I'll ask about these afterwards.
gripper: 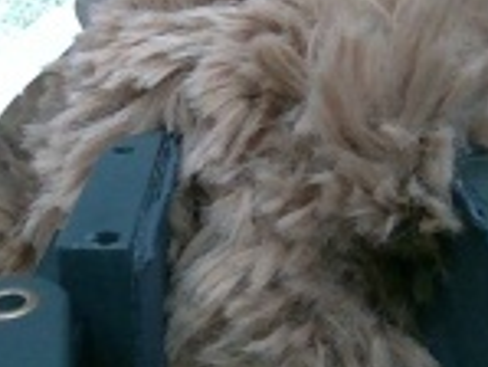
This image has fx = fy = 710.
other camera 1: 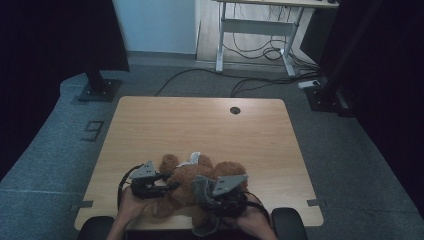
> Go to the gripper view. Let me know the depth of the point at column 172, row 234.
Approximately 97 millimeters
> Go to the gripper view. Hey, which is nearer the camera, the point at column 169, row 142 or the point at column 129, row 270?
The point at column 129, row 270
